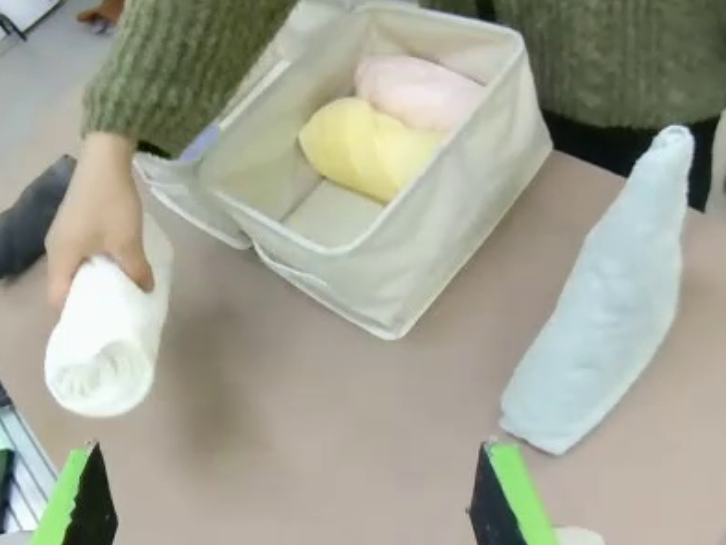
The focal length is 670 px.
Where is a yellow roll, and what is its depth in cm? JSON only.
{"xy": [361, 148], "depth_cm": 67.0}
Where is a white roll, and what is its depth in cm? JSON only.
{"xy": [102, 346], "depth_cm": 48.7}
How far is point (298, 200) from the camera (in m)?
0.75
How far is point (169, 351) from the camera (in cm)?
72.5
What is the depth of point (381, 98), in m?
0.69
